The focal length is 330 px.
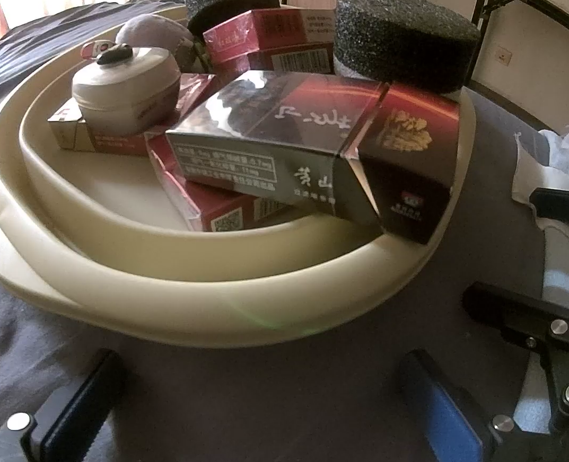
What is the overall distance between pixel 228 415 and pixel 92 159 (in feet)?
0.403

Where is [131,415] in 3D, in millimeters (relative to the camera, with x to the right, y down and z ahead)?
(-50, 61, 87)

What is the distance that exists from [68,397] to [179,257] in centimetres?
5.0

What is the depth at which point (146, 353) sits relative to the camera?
0.100 meters

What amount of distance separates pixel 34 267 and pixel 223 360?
6.8 cm

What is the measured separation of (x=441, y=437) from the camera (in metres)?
0.069

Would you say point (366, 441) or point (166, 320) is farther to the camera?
point (366, 441)

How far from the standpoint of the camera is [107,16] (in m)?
0.307

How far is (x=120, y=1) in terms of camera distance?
132.8 centimetres

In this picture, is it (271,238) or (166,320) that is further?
(271,238)

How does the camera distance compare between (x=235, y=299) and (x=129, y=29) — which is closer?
(x=235, y=299)

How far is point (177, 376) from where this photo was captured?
97mm

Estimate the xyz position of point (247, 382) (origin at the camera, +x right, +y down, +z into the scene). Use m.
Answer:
(-0.012, 0.051, 0.100)

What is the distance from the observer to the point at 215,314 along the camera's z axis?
6.6cm

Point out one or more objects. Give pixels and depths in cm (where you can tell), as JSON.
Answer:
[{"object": "large dark carton", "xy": [306, 139]}, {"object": "small round cream jar", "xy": [126, 86], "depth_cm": 10.2}, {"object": "cream oval basin", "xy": [211, 303], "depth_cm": 6.6}]

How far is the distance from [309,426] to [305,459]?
0.037ft

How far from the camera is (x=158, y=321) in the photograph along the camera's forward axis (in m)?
0.064

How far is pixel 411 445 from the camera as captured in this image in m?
0.089
